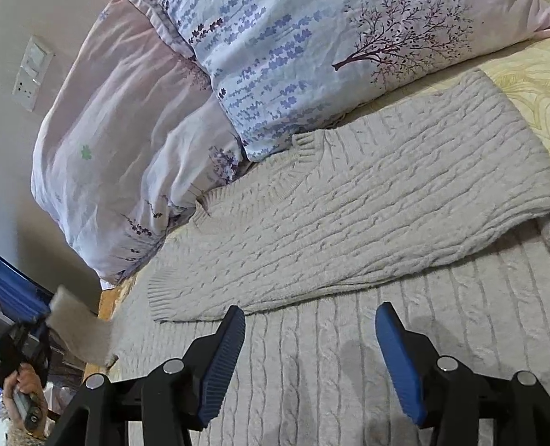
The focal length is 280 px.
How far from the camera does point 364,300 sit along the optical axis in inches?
5.83

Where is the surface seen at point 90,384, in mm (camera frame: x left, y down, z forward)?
(60, 48, 64)

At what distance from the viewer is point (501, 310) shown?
0.296 feet

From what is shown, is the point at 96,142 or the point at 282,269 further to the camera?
the point at 96,142

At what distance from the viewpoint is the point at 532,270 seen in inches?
3.42

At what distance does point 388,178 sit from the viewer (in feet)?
0.601

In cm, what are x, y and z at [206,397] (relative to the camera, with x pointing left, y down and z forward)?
(2.1, 5.0, 6.9)

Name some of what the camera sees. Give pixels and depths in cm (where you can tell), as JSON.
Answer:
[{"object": "grey cable-knit sweater", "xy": [358, 225]}, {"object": "floral pillows", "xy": [312, 31], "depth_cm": 21.0}]

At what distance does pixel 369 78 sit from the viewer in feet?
0.740

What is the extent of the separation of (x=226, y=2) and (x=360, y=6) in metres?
0.135

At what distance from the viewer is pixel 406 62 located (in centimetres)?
20.6

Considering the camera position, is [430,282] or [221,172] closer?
[430,282]

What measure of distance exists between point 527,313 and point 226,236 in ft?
0.896

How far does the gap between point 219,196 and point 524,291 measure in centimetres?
34.5

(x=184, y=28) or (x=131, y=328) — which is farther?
(x=131, y=328)

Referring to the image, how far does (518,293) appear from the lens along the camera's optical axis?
0.088m

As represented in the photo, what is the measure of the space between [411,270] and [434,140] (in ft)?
0.320

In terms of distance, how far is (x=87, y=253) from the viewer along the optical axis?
485 mm
